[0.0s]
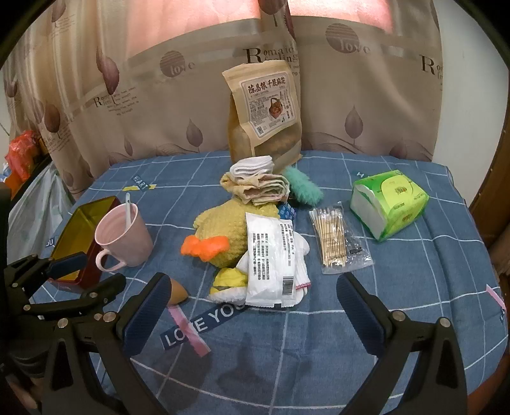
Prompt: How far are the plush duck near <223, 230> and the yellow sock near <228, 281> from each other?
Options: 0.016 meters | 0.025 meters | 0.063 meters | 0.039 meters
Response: 0.063 meters

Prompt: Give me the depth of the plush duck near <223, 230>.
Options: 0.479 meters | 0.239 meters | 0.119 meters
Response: 0.239 meters

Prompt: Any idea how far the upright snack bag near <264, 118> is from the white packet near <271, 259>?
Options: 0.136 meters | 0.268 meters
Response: 0.268 meters

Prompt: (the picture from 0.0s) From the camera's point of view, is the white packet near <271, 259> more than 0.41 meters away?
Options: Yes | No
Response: No

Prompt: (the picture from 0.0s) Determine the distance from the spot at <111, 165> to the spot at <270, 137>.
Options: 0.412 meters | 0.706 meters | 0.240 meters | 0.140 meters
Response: 0.706 meters

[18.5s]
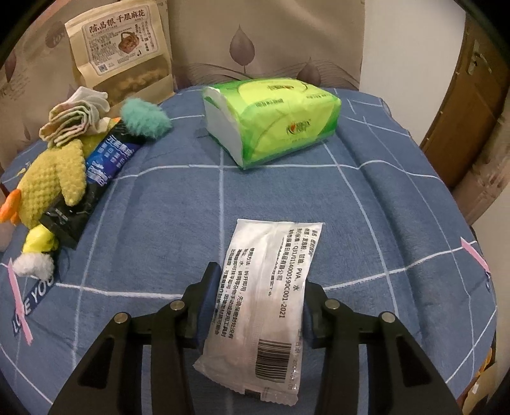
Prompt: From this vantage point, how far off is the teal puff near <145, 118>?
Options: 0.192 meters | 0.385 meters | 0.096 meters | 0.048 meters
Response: 0.192 meters

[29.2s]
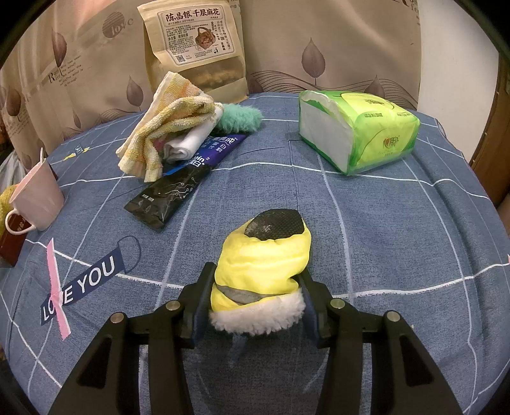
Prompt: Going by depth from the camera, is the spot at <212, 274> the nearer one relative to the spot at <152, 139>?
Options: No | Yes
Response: Yes

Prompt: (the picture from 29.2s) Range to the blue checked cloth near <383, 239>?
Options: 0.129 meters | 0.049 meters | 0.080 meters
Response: 0.129 meters

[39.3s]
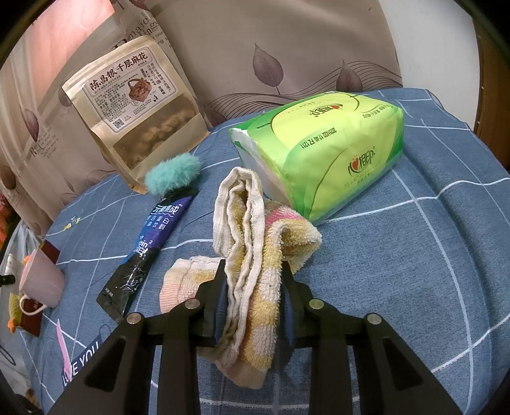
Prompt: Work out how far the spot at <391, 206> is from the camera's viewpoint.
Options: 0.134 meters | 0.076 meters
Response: 0.134 meters

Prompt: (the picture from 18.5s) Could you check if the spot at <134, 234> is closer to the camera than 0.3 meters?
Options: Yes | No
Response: Yes

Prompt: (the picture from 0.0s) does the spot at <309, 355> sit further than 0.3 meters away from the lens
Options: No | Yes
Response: No

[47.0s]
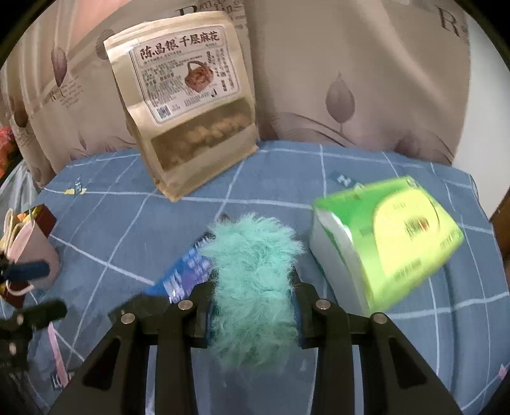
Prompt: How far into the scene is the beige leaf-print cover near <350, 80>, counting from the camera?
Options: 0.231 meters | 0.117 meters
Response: 0.231 meters

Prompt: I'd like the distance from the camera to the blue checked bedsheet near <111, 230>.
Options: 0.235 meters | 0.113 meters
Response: 0.235 meters

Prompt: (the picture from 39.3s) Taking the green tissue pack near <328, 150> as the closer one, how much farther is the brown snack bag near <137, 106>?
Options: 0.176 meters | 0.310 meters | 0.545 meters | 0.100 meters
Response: 0.100 meters

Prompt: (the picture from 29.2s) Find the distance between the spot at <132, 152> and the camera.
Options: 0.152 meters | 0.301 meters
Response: 0.152 meters

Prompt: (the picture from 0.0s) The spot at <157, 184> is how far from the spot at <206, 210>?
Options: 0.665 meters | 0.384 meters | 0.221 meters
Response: 0.221 meters

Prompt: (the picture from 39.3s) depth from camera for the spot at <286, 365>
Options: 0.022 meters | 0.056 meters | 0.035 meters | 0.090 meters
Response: 0.090 meters

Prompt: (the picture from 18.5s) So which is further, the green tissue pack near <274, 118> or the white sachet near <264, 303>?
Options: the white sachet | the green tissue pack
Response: the green tissue pack

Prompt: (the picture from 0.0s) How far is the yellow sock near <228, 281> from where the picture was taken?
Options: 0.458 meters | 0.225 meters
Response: 0.225 meters

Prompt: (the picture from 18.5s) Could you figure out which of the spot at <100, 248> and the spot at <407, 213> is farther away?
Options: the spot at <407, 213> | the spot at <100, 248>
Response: the spot at <407, 213>

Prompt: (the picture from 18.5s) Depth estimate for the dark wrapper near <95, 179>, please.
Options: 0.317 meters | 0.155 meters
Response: 0.155 meters

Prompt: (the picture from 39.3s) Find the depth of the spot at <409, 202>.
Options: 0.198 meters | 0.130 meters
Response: 0.130 meters

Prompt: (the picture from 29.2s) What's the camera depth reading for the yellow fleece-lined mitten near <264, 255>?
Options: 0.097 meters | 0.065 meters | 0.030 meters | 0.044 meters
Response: 0.097 meters

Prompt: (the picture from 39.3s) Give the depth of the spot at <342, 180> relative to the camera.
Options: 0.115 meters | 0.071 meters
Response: 0.115 meters

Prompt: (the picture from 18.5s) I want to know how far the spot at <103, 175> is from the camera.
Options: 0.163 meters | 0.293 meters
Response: 0.163 meters

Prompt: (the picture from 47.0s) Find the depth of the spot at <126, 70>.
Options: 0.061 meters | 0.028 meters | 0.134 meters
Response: 0.134 meters

